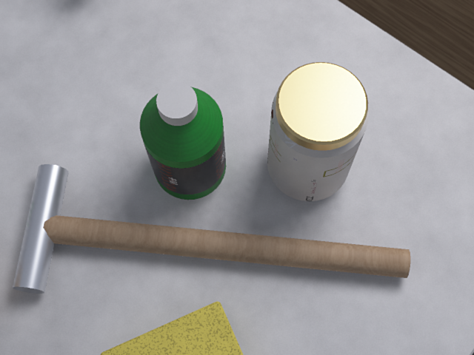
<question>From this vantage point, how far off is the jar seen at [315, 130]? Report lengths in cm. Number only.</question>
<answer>51.3</answer>
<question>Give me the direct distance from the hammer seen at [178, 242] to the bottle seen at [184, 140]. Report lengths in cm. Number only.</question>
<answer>10.2</answer>
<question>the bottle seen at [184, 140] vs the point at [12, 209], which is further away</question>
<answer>point at [12, 209]</answer>
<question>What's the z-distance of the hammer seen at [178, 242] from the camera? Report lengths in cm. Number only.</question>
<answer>59.4</answer>
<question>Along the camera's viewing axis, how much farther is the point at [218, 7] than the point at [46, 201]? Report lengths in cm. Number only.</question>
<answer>9.7</answer>
